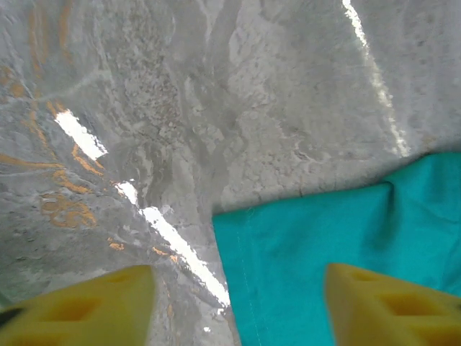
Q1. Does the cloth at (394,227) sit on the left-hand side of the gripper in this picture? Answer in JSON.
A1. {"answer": false}

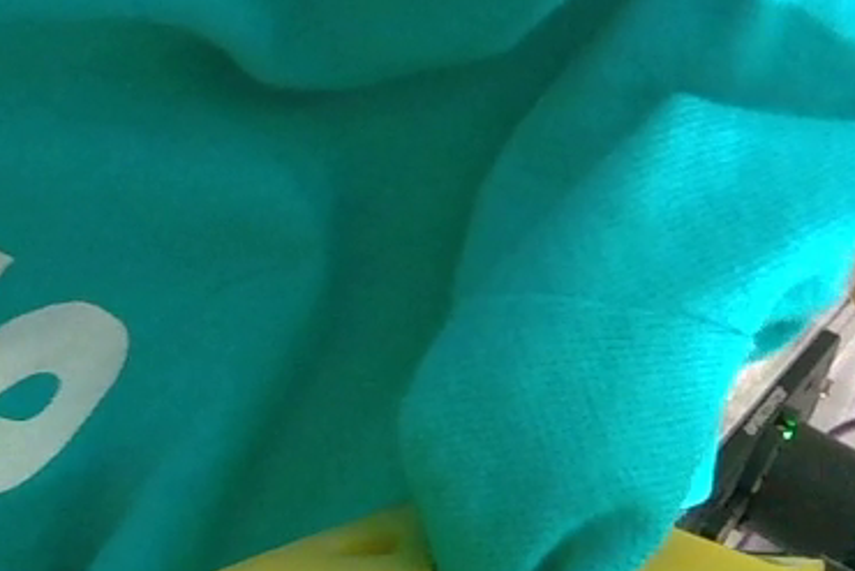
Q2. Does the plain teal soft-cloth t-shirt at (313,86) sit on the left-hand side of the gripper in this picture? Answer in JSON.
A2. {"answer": true}

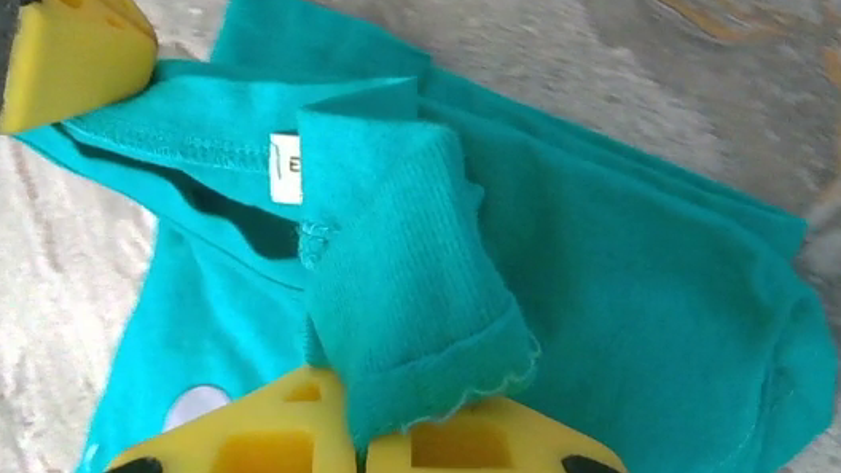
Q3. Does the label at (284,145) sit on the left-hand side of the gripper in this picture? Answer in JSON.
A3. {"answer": true}

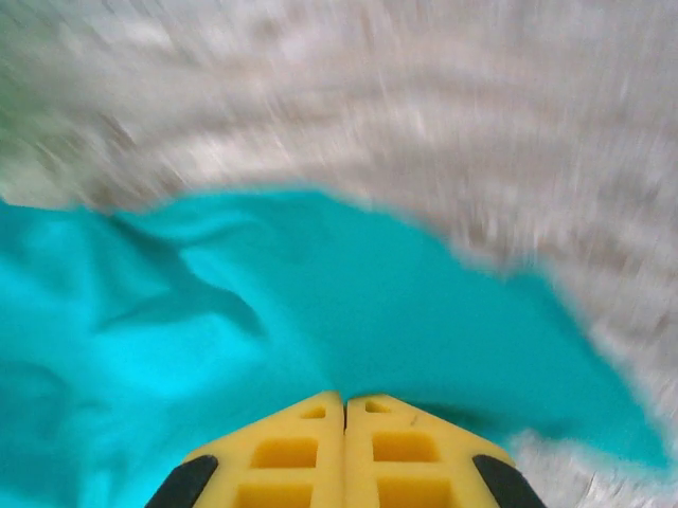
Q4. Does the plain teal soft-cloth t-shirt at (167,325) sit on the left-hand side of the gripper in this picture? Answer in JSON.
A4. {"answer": true}

